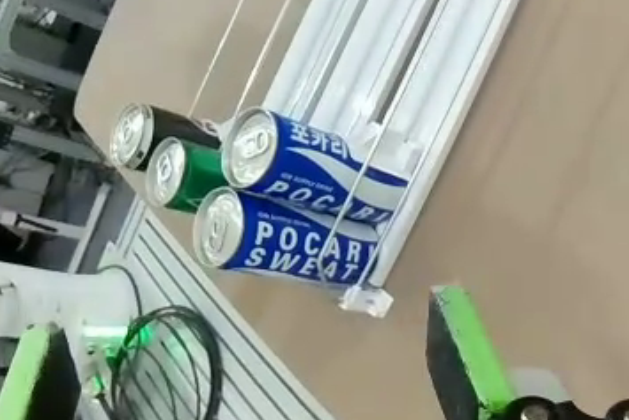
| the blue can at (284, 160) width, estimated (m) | 0.052 |
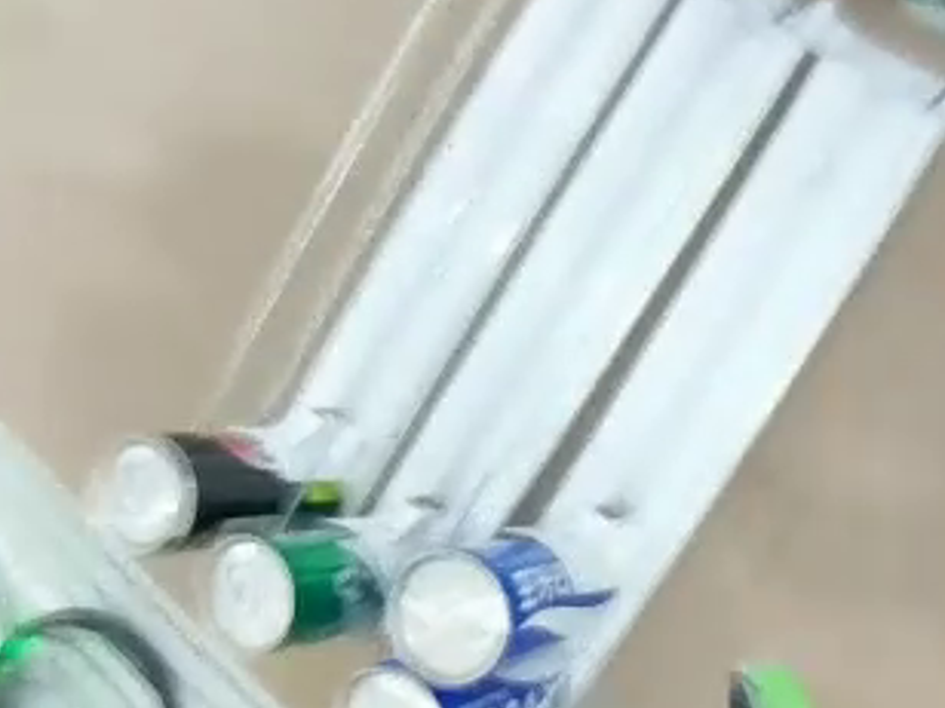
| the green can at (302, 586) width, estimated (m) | 0.047 |
